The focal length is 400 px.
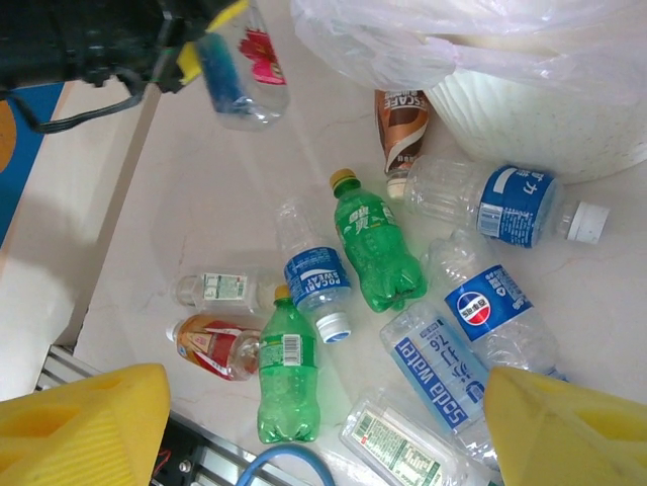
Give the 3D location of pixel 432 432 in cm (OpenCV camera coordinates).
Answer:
(8.7, 15.0, 31.2)

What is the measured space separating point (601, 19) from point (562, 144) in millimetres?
147

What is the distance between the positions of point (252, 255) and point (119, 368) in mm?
286

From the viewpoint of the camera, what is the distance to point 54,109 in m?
0.67

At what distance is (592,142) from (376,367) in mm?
267

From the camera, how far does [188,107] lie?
696 millimetres

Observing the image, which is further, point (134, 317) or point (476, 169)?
point (134, 317)

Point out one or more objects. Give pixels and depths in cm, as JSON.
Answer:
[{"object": "brown bottle", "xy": [404, 132], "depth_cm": 40.7}, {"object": "red-labelled bottle", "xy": [217, 344], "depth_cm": 43.6}, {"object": "thin bag", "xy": [435, 41], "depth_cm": 18.0}]

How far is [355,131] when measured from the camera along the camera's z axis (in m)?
0.49

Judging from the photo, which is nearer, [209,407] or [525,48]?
[525,48]

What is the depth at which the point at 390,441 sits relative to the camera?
317 mm

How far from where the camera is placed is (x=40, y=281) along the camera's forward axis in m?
0.68

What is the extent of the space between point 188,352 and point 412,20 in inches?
16.28

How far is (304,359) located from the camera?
395mm

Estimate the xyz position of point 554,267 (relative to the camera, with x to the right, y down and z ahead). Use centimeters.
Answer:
(20.1, 2.1, 34.1)

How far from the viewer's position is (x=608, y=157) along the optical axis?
0.30 meters

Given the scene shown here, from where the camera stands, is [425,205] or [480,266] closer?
[480,266]

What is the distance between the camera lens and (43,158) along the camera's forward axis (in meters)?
0.66
